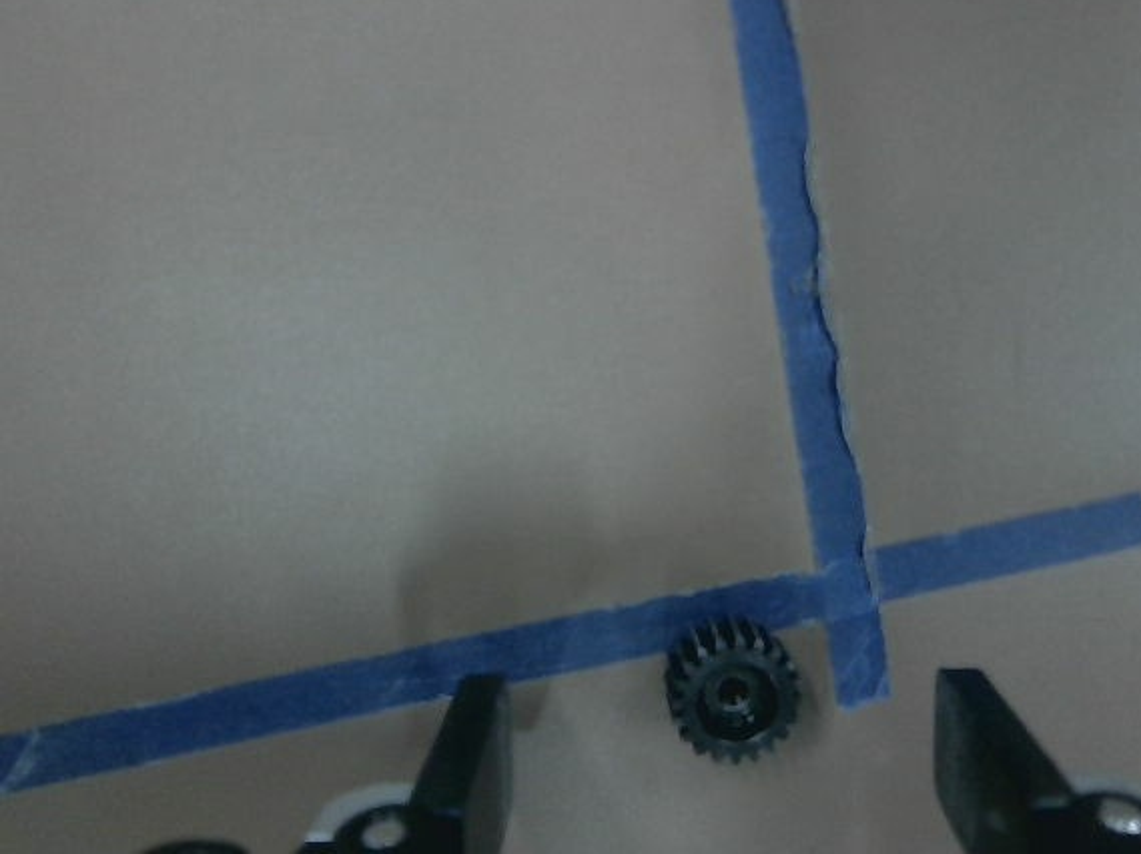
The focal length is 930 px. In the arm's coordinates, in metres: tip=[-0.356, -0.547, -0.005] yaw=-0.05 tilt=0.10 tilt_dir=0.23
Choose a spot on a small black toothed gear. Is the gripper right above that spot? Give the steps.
Small black toothed gear: pixel (732, 674)
Where the gripper would land: (719, 709)
Error right in the image ≈ 0.002 m
Error up in the image ≈ 0.007 m
Image right, in the arm's axes = (cos(yaw), sin(yaw)) = (cos(-0.05), sin(-0.05)) = (0.999, -0.050)
Image up, in the arm's axes = (-sin(yaw), cos(yaw)) = (0.050, 0.999)
Move = error right × image right + error up × image up = 0.002 × (0.999, -0.050) + 0.007 × (0.050, 0.999) = (0.002, 0.007) m
Goal = tip + move = (-0.356, -0.547) + (0.002, 0.007) = (-0.354, -0.540) m
Distance to move = √(0.002² + 0.007²) = 0.007 m
Lined up (within 0.02 m)? 0.007 < 0.02, so yes
